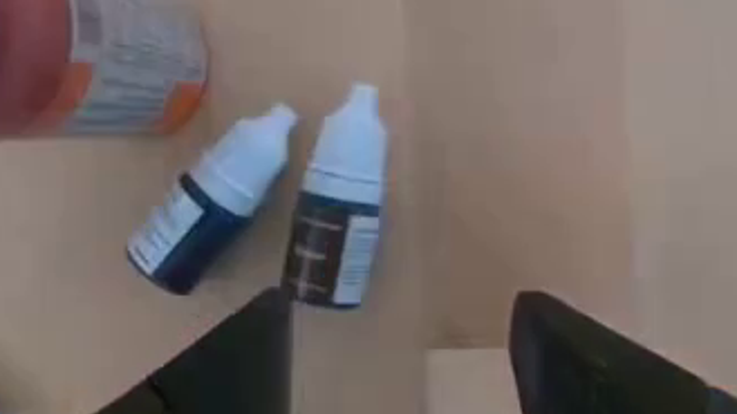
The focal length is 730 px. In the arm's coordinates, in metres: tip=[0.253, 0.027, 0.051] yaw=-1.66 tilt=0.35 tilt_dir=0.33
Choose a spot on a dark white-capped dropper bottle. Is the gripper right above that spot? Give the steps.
Dark white-capped dropper bottle: pixel (339, 200)
Going straight down, the gripper lands at: (427, 281)
Gap right in the picture ≈ -0.019 m
Gap up in the picture ≈ 0.018 m
Picture right, in the arm's axes = (cos(yaw), sin(yaw)) = (cos(-1.66), sin(-1.66)) = (-0.089, -0.996)
Picture up, in the arm's axes = (-sin(yaw), cos(yaw)) = (0.996, -0.089)
Move = gap right × picture right + gap up × picture up = -0.019 × (-0.089, -0.996) + 0.018 × (0.996, -0.089) = (0.020, 0.017) m
New position = tip + move = (0.253, 0.027) + (0.020, 0.017) = (0.273, 0.044) m
Length of the move = √(0.020² + 0.017²) = 0.026 m
Lined up (within 0.02 m)? 0.026 ≥ 0.02, so no
